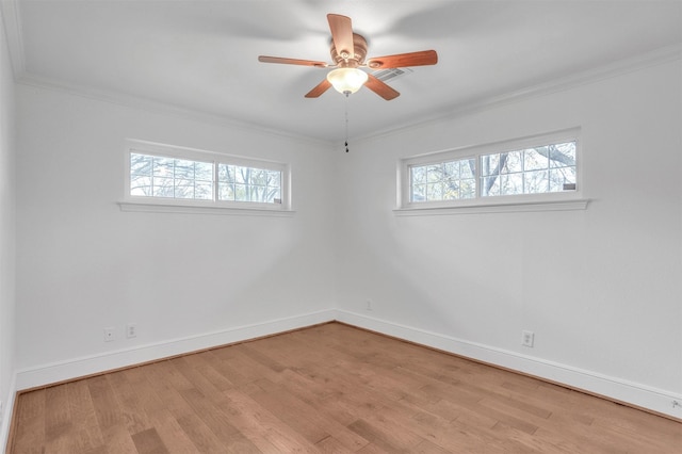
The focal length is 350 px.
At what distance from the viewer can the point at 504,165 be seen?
3225 mm

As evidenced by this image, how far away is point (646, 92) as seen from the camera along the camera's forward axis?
240 centimetres

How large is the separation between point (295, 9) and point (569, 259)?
8.66ft

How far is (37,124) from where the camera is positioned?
270 centimetres

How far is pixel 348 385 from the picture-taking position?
8.95ft

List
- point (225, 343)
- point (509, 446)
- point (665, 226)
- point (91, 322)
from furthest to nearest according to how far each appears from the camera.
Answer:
point (225, 343) → point (91, 322) → point (665, 226) → point (509, 446)

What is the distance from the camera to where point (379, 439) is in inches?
79.4

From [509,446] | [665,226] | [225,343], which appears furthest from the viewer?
[225,343]

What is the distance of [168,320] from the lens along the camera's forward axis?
10.9ft

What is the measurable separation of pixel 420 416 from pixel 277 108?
9.38ft

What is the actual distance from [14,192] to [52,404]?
1541 millimetres

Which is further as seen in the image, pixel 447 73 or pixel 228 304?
pixel 228 304

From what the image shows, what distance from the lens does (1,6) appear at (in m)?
1.76

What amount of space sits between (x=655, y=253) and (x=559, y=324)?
0.83 meters

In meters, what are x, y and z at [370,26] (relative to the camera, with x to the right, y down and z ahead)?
(0.17, -1.17, 2.02)

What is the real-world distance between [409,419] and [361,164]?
9.79 ft

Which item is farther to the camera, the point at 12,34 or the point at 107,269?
the point at 107,269

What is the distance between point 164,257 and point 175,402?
1379 millimetres

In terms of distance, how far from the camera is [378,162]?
420 centimetres

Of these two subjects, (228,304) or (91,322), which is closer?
(91,322)

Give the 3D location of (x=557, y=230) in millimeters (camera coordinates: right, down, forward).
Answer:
(1743, 30, 2797)

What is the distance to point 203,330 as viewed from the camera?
3.55m

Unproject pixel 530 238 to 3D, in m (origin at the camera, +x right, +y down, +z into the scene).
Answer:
(1.60, 0.09, 2.95)
